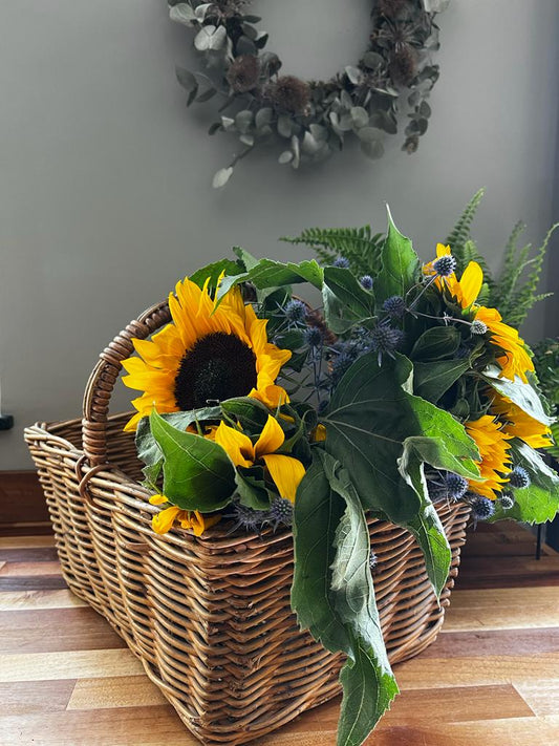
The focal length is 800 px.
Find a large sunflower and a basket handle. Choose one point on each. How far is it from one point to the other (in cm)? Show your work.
Large sunflower: pixel (205, 356), depth ≈ 74.0 cm
Basket handle: pixel (109, 380), depth ≈ 80.4 cm
Gap across the image ≈ 10.5 cm
Depth gap = 80.4 − 74.0 = 6.4 cm
Total distance = √(gap across the image² + depth gap²) = √(10.5² + 6.4²) = 12.3 cm
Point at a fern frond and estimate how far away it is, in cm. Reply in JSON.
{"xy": [344, 246], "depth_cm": 102.9}
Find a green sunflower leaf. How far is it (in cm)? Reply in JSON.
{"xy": [193, 468], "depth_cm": 62.5}
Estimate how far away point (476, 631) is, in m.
0.89
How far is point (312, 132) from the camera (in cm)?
114.5
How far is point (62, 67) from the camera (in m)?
1.17
